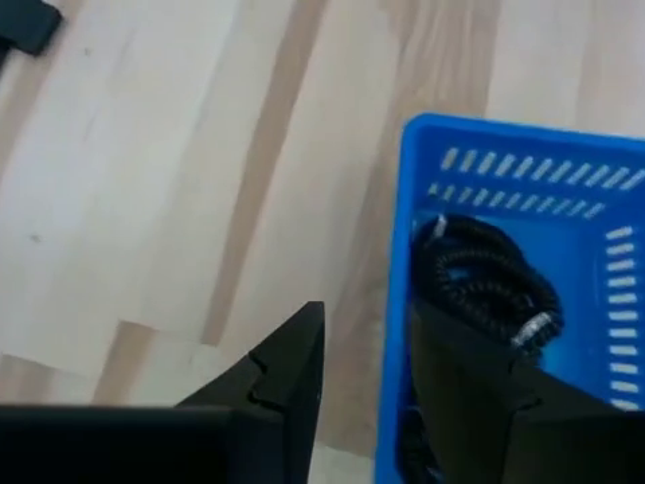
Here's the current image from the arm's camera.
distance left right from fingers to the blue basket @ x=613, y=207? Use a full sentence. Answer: The left/right displacement of the blue basket relative to the tool tip is 10.9 cm to the right.
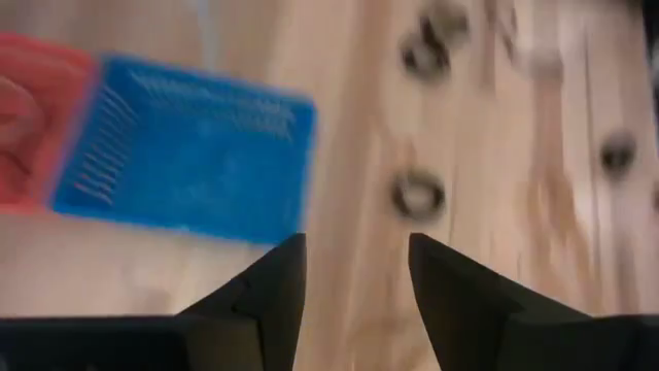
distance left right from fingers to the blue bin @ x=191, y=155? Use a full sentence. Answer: The left/right displacement of the blue bin relative to the tool tip is 12.9 cm to the left.
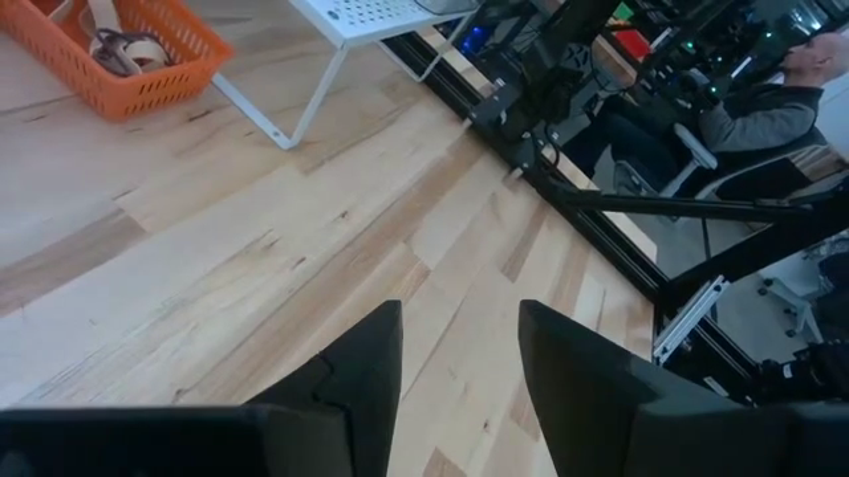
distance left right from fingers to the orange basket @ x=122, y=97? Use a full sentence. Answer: The left/right displacement of the orange basket relative to the tool tip is 23.3 cm to the left.
